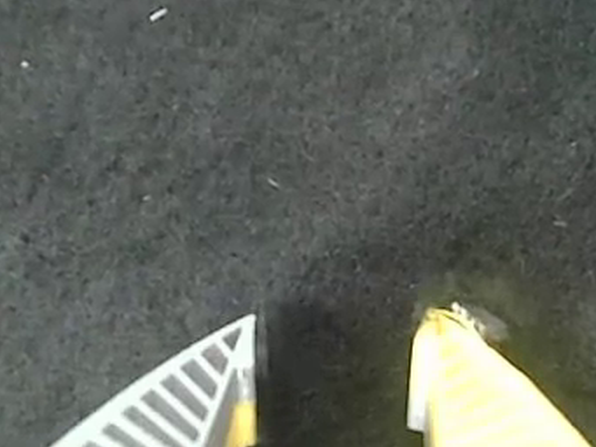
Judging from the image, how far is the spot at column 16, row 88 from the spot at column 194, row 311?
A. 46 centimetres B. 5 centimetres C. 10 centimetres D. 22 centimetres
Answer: B.
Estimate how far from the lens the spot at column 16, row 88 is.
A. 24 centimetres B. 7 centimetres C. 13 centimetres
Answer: C.
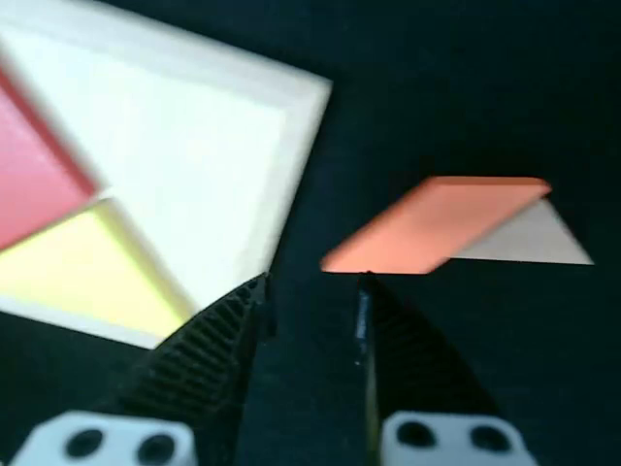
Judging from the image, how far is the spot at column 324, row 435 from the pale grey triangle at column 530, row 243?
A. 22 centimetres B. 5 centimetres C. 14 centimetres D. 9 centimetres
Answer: C.
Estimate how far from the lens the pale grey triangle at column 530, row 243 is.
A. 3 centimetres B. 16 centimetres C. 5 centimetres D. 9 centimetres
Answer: B.
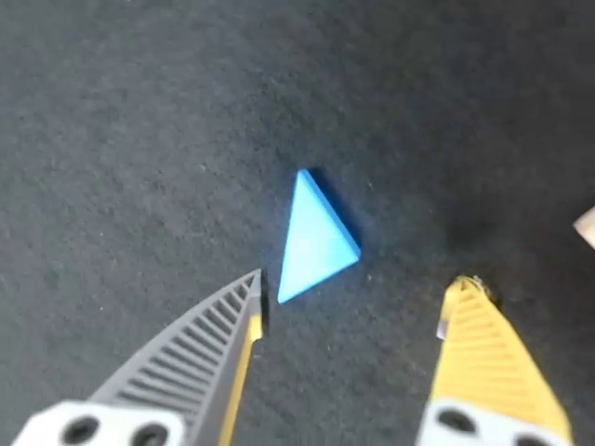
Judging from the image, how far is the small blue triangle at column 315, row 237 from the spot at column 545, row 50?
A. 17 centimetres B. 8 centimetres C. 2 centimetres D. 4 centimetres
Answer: B.
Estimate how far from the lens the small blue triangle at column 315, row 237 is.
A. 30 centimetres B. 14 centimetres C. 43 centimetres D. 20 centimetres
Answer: B.
